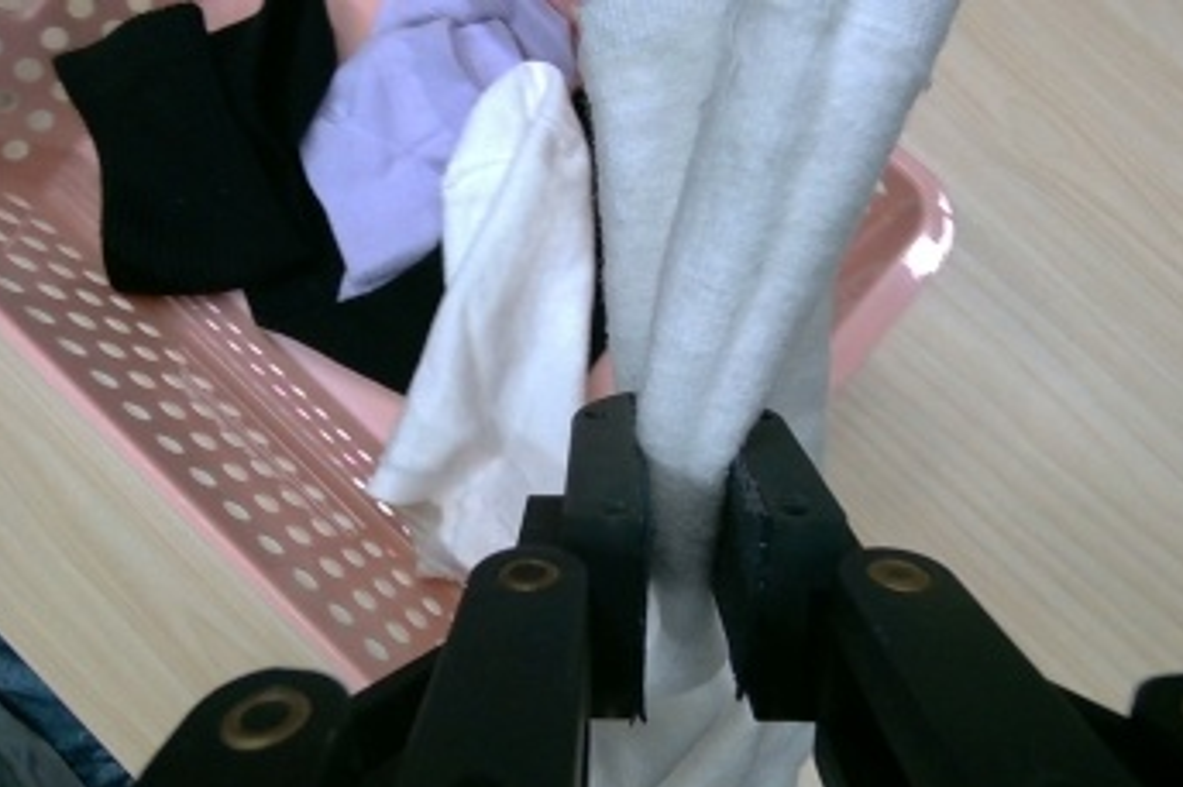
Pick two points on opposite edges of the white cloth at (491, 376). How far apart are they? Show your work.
Real span ≈ 17.9 cm
Endpoints: (443, 576), (564, 82)
Span in pixels = √((564 − 443)² + (576 − 82)²) = 509 px
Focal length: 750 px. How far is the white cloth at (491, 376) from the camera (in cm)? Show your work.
Distance = focal length × real span / span in pixels = 750 × 17.9 / 509 = 26.4 cm
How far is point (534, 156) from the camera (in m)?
0.251
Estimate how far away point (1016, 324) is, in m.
0.276
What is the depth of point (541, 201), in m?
0.253
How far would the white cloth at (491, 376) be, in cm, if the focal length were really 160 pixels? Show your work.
Distance = focal length × real span / span in pixels = 160 × 17.9 / 509 = 5.6 cm
